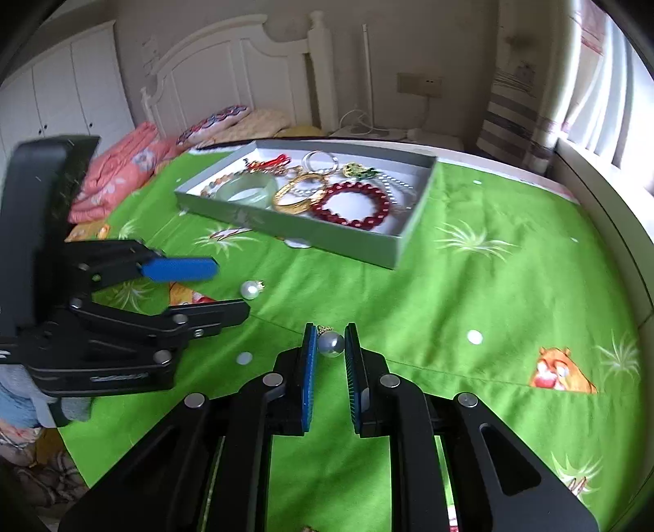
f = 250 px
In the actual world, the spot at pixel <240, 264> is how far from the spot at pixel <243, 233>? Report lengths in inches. 1.8 inches
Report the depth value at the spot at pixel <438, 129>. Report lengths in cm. 82.8 centimetres
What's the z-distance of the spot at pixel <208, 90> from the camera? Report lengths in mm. 1027 millimetres
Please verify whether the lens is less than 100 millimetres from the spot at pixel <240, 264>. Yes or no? no
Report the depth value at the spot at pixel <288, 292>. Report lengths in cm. 18.0 centimetres
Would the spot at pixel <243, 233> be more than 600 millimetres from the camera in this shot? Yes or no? no
